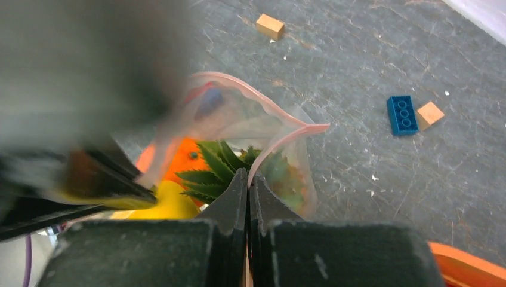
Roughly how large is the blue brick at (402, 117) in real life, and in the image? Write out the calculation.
True span: about 6.8 cm
Endpoints: (398, 95), (406, 135)
Span in the image = sqrt((406 - 398)^2 + (135 - 95)^2) = 41 px
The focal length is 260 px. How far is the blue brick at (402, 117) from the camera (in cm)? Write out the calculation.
Distance = focal length * true span / span in the image = 260 * 6.8 / 41 = 43.1 cm
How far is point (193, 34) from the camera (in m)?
0.529
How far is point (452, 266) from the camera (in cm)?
24.3
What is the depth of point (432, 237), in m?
0.369
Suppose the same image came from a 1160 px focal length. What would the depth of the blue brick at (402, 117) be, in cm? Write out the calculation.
Distance = focal length * true span / span in the image = 1160 * 6.8 / 41 = 192.4 cm
